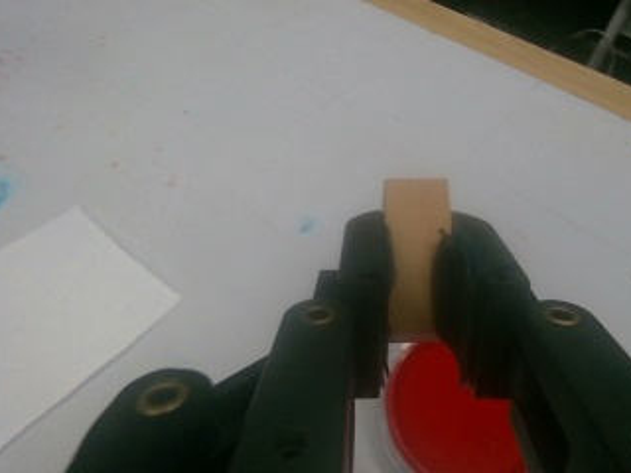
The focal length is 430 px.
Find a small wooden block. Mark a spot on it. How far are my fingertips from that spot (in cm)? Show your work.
Where the fingertips would meet: pixel (413, 261), depth ~ 11.2 cm
Small wooden block: pixel (417, 198), depth ~ 10.0 cm
Ahead = object depth - fingertip depth = 10.0 - 11.2 = -1.2 cm
Right of the fingertips ~ 0.0 cm
Down from the fingertips ~ -1.5 cm
Distance = sqrt(ahead**2 + right**2 + down**2) = sqrt((-1.2)**2 + 0.0**2 + (-1.5)**2) = 1.9 cm
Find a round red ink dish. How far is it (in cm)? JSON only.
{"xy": [452, 432], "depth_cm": 18.7}
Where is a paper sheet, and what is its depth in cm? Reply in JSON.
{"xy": [62, 300], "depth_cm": 22.2}
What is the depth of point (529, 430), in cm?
6.6
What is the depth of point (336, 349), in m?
0.064
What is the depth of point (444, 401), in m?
0.195
